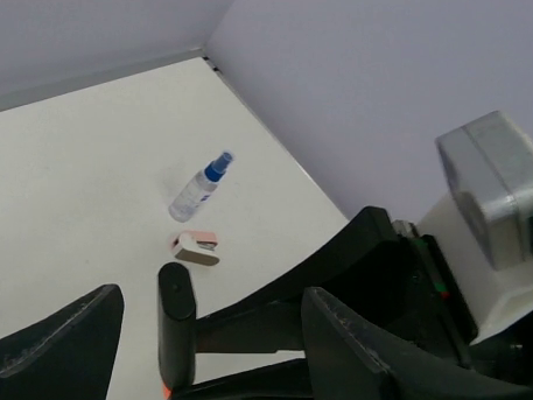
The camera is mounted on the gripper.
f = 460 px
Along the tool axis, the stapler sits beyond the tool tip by 28.5 cm.
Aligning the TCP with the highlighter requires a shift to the left.
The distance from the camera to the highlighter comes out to 16.2 cm.
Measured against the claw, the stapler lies left.
